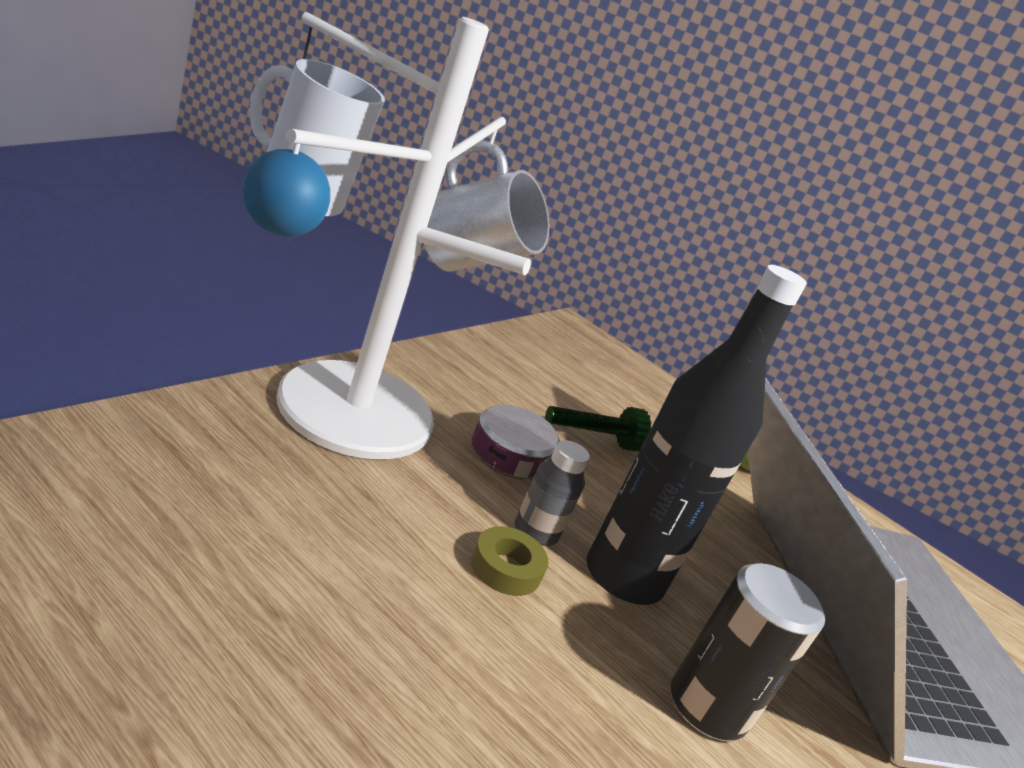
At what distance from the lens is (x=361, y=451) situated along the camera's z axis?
764mm

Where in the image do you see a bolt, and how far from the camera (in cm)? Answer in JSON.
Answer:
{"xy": [622, 428], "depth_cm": 93.6}

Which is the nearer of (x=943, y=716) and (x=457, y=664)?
(x=457, y=664)

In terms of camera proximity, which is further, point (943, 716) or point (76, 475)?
point (943, 716)

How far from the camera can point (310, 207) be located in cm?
54.8

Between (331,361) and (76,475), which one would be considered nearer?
(76,475)

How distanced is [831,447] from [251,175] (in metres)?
3.201

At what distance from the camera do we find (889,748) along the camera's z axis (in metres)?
0.666

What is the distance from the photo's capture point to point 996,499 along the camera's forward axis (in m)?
3.202

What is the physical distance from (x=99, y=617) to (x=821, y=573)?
562 mm

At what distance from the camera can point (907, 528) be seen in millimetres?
3166

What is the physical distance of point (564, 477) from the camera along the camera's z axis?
28.50 inches

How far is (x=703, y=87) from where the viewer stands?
3.130m

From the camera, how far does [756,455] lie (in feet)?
2.840

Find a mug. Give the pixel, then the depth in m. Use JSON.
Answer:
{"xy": [490, 212], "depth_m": 0.771}

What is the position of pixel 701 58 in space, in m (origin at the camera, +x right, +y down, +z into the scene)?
(0.689, -1.184, 3.101)

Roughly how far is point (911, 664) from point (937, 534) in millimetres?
2754

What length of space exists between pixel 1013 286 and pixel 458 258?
2797 millimetres

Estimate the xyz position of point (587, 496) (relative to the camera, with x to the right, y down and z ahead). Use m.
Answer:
(0.075, 0.112, 0.846)
